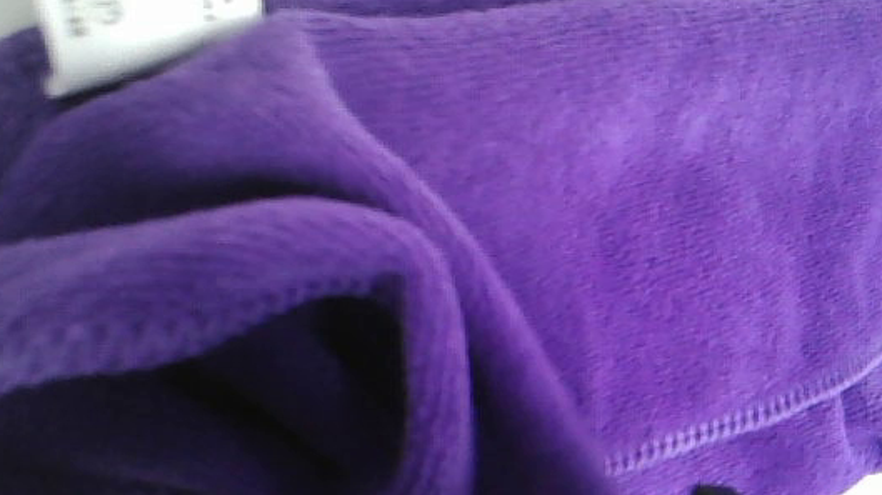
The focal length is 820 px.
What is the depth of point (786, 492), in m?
0.174
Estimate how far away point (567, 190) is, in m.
0.126
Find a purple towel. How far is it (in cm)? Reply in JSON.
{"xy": [434, 400], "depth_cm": 8.7}
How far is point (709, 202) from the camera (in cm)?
14.6
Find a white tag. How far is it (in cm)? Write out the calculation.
Location: (114, 22)
Edges: (44, 32), (232, 32)
Span in the image = 232 - 44 = 188 px
Actual span ~ 2.0 cm
Depth = focal length * actual span / span in the image = 820 * 2.0 / 188 = 8.7 cm
